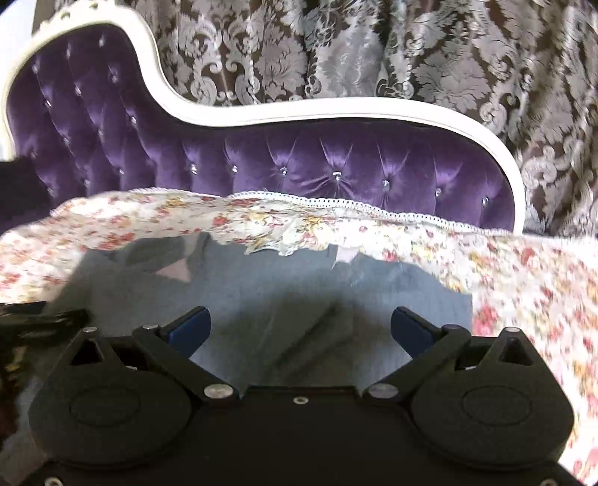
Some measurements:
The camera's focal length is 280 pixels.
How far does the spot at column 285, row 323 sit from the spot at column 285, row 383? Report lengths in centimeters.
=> 5.8
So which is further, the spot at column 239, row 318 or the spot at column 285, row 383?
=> spot at column 239, row 318
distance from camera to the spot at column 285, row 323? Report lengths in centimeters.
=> 22.7
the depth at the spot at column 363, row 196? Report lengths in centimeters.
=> 44.7
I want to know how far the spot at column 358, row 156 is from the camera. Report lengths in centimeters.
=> 42.6
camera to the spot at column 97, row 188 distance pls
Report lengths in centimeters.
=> 49.4
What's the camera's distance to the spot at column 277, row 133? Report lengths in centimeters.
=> 44.7
